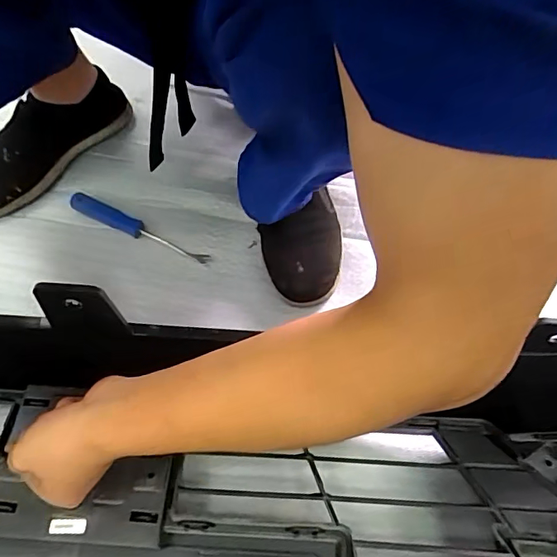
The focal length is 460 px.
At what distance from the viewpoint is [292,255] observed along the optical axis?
536 millimetres

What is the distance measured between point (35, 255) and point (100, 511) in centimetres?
32.4

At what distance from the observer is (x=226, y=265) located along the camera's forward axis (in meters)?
0.568

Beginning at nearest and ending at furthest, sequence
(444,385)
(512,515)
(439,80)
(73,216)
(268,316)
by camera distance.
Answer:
(439,80) → (444,385) → (512,515) → (268,316) → (73,216)

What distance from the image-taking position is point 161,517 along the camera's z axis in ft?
1.260

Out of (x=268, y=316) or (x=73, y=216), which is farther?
(x=73, y=216)

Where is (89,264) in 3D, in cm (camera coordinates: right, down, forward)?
(-23.2, -1.7, 56.8)

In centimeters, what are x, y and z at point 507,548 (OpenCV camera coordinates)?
(17.3, 20.4, 34.9)

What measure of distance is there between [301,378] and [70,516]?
0.270 metres

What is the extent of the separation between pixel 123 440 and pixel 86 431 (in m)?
0.035

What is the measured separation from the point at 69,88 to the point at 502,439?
1.998ft

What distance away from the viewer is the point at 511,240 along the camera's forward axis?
6.43 inches

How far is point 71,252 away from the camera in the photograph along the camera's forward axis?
22.67 inches

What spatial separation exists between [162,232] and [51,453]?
12.76 inches

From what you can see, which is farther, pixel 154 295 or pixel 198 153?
pixel 198 153

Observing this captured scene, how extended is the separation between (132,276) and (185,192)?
5.42 inches

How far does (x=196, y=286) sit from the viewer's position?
0.559m

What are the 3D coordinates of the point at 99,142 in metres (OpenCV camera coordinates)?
(-0.255, -0.194, 0.658)

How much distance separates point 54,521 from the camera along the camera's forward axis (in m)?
0.377

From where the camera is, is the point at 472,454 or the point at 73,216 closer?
the point at 472,454

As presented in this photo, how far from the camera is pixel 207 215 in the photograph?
605 millimetres

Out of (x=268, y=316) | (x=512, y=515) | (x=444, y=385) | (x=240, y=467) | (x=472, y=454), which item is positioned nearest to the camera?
(x=444, y=385)

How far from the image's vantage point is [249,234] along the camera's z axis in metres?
0.589
